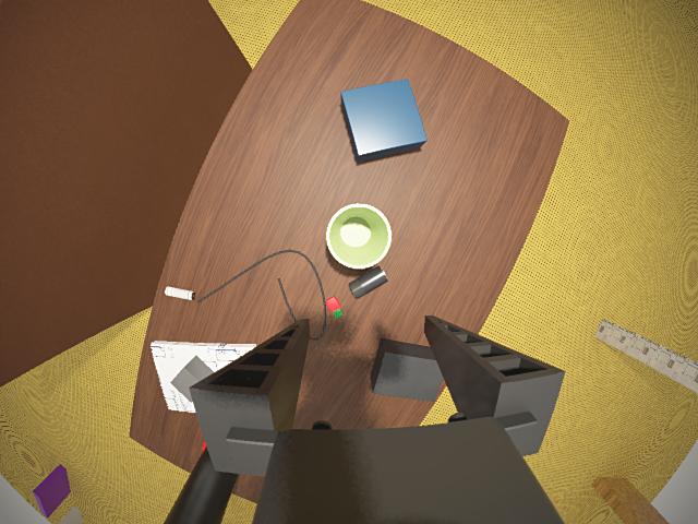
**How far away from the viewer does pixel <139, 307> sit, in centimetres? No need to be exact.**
96 cm

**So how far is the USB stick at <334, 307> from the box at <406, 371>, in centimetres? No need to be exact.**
14 cm

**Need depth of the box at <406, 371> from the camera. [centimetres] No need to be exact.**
42 cm

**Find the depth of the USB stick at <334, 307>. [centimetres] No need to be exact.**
45 cm

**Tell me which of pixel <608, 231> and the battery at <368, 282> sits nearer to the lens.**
the battery at <368, 282>

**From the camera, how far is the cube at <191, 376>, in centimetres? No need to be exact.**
41 cm

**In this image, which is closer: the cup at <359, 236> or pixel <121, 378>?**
the cup at <359, 236>

